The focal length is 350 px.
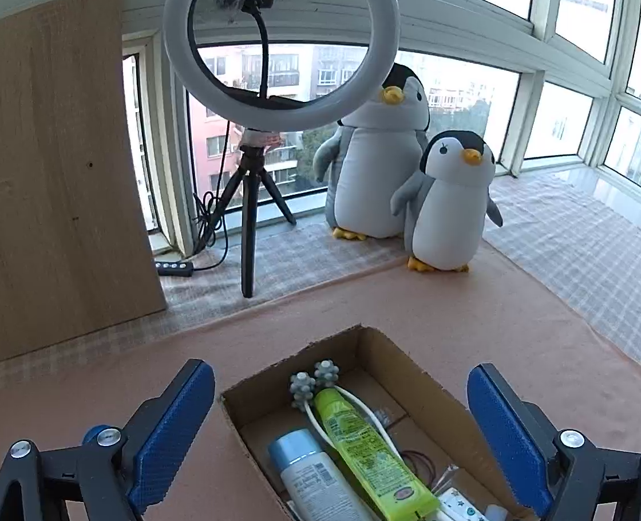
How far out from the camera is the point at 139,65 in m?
0.37

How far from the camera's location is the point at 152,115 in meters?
0.40

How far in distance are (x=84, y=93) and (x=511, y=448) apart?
0.43m

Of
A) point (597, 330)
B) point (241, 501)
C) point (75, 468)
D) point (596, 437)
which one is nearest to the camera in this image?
point (75, 468)

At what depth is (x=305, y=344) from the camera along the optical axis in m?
0.40

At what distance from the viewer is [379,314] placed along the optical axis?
1.463 feet

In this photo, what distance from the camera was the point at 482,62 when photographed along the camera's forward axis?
0.65 m

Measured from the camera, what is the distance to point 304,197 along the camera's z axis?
0.65 metres

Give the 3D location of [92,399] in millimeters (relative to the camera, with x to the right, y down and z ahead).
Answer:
(-259, 153, 313)

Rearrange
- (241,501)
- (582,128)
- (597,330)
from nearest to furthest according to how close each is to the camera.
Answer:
(241,501)
(597,330)
(582,128)

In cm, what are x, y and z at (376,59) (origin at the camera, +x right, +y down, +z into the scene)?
(5.4, -20.2, 31.1)

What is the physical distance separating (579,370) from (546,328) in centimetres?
8.4

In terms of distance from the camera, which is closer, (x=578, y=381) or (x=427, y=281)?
(x=578, y=381)

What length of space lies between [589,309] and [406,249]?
34.3 centimetres

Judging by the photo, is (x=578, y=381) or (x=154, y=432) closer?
(x=154, y=432)

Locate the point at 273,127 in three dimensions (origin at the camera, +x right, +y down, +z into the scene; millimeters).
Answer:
(-57, -155, 391)

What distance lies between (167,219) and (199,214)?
0.174 ft

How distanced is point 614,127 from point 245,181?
1.58 meters

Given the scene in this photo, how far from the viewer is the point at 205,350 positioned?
0.39m

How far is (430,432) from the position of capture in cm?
30.4

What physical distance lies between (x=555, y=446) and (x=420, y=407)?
27.0 cm

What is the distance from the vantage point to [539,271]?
1.764ft

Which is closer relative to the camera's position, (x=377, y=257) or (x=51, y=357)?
(x=51, y=357)
